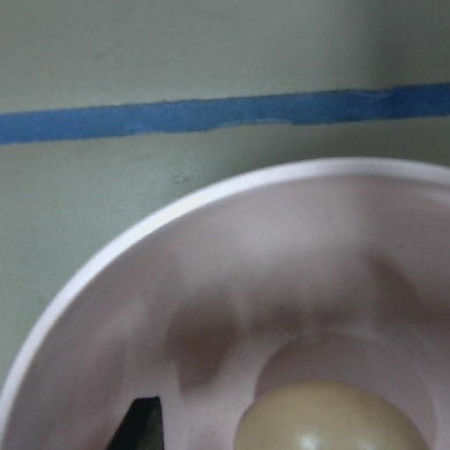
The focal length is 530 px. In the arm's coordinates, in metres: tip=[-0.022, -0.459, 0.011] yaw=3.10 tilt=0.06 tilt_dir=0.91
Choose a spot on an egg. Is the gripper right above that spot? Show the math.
Egg: pixel (312, 435)
Spot straight below the gripper: (321, 409)
Error right in the picture ≈ -0.003 m
Error up in the picture ≈ 0.002 m
Picture right, in the arm's axes = (cos(yaw), sin(yaw)) = (cos(3.10), sin(3.10)) = (-0.999, 0.042)
Picture up, in the arm's axes = (-sin(yaw), cos(yaw)) = (-0.042, -0.999)
Move = error right × picture right + error up × picture up = -0.003 × (-0.999, 0.042) + 0.002 × (-0.042, -0.999) = (0.003, -0.002) m
Target = tip + move = (-0.022, -0.459) + (0.003, -0.002) = (-0.019, -0.461) m
Length of the move = √(0.003² + (-0.002)²) = 0.004 m
Lined up (within 0.02 m)? 0.004 < 0.02, so yes
